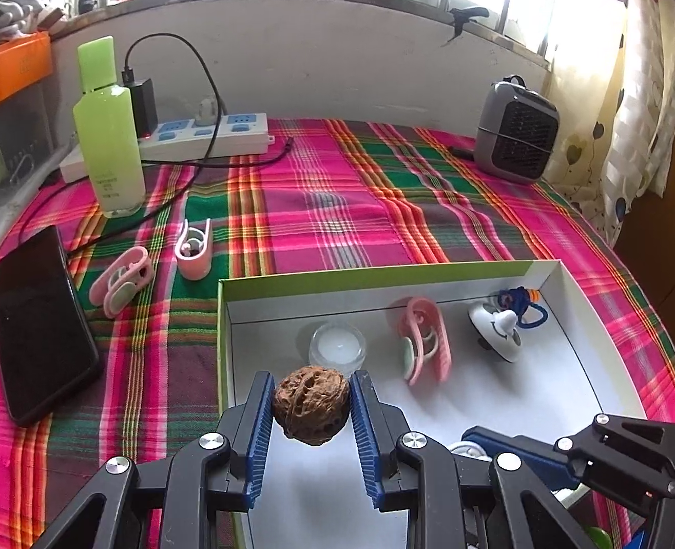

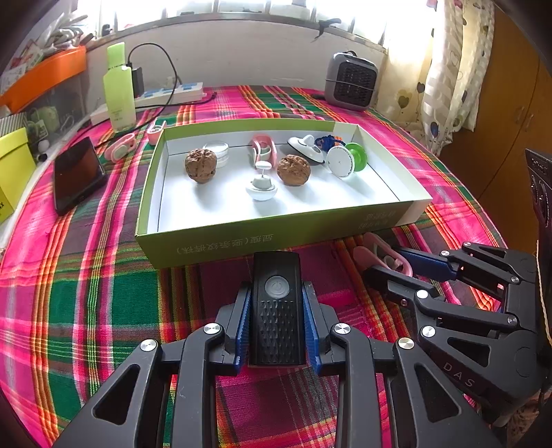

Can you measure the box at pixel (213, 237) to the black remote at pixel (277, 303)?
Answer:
about 5.0cm
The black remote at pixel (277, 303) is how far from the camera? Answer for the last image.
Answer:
about 10.4cm
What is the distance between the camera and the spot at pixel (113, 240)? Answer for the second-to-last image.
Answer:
about 20.0cm
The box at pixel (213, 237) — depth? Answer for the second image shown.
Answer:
about 11.6cm
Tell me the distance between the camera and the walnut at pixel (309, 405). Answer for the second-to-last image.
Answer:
about 9.9cm
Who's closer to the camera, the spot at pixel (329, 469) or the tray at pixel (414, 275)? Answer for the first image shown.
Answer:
the spot at pixel (329, 469)
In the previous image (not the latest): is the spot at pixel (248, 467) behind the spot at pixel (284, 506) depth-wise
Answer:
no
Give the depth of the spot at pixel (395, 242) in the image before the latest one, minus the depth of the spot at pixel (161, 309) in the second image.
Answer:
12.4cm
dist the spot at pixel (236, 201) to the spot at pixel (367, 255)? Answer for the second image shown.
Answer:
about 11.0cm
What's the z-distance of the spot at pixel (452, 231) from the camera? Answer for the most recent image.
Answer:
about 19.4cm
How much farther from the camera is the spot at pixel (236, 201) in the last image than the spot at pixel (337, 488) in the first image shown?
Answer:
5.7cm
